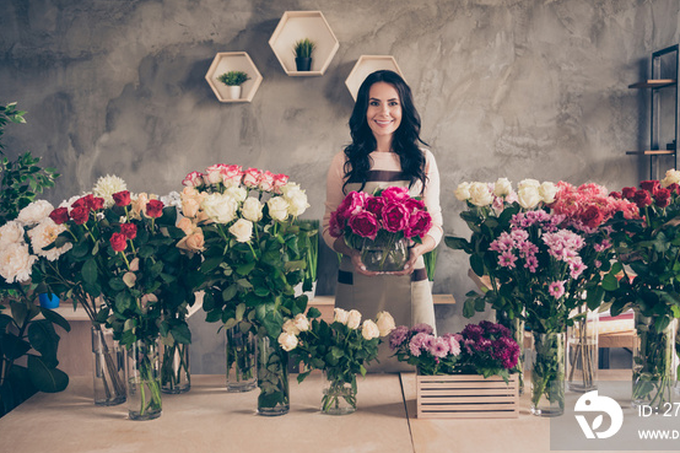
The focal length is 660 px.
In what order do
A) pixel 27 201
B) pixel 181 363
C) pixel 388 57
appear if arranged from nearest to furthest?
pixel 181 363, pixel 27 201, pixel 388 57

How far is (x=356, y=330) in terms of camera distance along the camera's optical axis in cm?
150

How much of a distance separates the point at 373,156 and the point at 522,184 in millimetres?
980

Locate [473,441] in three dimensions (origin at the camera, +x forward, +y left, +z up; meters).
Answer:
(1.38, -0.28, -0.45)

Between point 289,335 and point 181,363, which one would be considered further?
point 181,363

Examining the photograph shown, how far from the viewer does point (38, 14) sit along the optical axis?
425cm

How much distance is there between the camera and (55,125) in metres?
4.31

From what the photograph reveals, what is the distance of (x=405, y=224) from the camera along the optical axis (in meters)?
1.56

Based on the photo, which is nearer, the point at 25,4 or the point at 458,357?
the point at 458,357

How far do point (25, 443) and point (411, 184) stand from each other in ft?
4.90

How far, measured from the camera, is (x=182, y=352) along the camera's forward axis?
1.75 metres

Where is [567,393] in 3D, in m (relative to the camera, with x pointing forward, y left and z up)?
(1.59, -0.55, -0.41)

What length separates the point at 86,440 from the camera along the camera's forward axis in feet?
4.72

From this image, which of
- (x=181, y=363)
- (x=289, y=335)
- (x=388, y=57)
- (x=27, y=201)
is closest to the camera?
(x=289, y=335)

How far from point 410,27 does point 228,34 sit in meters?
1.15

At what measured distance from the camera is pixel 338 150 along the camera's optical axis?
4227 mm

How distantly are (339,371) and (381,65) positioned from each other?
2.94 m

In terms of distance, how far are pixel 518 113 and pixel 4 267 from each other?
11.0ft

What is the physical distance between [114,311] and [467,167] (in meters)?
3.07

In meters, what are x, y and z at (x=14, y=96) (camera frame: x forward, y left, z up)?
(4.30, 2.09, 0.83)

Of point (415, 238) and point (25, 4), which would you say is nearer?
point (415, 238)

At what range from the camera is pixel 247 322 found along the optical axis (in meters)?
1.53

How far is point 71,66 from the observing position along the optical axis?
4272mm
